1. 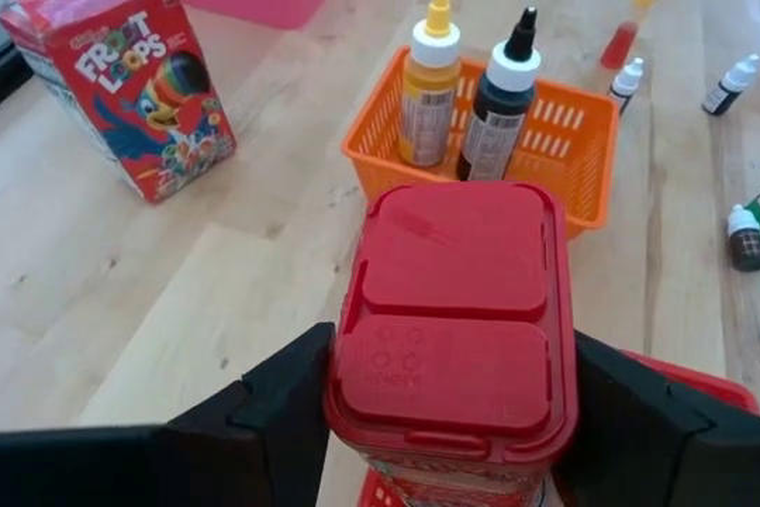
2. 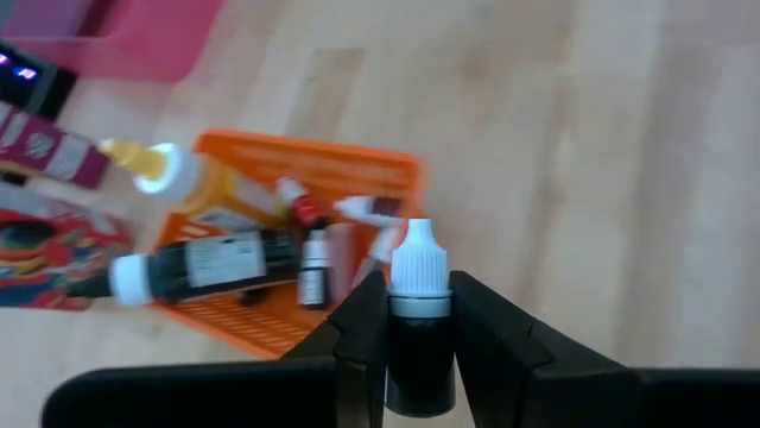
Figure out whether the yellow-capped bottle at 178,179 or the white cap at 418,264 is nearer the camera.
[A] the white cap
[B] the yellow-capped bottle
A
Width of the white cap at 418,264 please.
13 mm
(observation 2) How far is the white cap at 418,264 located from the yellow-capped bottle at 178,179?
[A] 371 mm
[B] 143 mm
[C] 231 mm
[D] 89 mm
B
